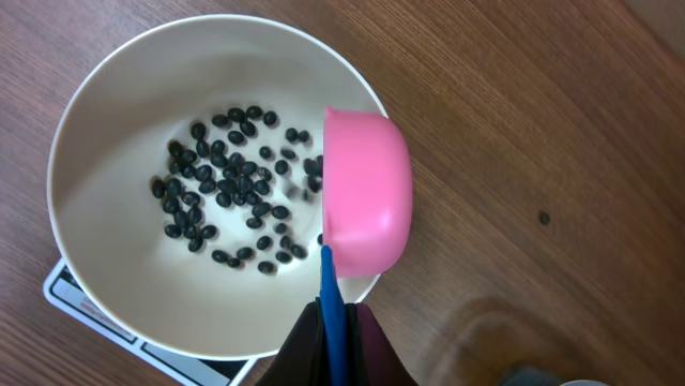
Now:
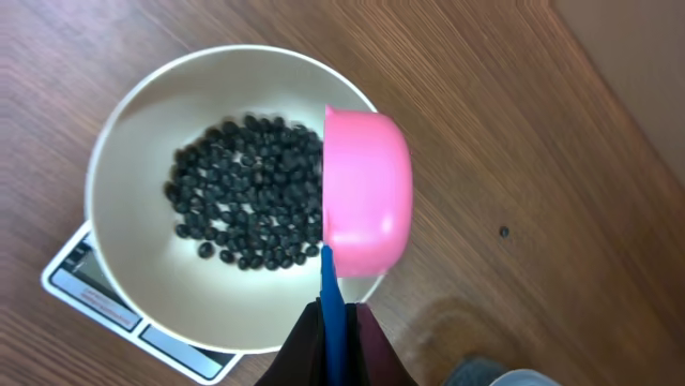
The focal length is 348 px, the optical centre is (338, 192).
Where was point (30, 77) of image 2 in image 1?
[27, 90]
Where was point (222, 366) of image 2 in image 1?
[230, 379]
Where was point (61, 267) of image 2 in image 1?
[60, 277]
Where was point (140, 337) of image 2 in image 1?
[143, 349]
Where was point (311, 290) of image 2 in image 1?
[312, 289]
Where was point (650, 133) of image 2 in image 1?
out of view
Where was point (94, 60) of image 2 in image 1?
[86, 68]
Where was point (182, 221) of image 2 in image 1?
[172, 221]
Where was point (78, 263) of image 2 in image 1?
hidden
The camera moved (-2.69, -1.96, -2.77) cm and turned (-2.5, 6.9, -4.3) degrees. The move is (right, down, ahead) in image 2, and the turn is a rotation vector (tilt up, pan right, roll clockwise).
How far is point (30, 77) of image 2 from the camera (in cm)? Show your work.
Match in image 1: (27, 90)
Lens distortion: small
Without the rotation = (27, 90) rotated by (2.5, -6.9, 4.3) degrees = (-53, 31)
Parallax in x = -53 - 30 = -83 px
Pixels from centre = -53 - 338 = -391 px
Depth = (focal length * move right - pixels from centre * move ahead) / parallax = (348 * (-2.69) - (-391) * (-2.77)) / (-83) = (-936.12 - 1083.07) / (-83) = -2019.19 / (-83) = 24.3 cm
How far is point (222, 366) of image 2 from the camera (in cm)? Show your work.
Match in image 1: (230, 379)
Lens distortion: small
Without the rotation = (230, 379) rotated by (2.5, -6.9, 4.3) degrees = (171, 358)
Parallax in x = 171 - 222 = -51 px
Pixels from centre = 171 - 338 = -167 px
Depth = (focal length * move right - pixels from centre * move ahead) / parallax = (348 * (-2.69) - (-167) * (-2.77)) / (-51) = (-936.12 - 462.59) / (-51) = -1398.71 / (-51) = 27.4 cm
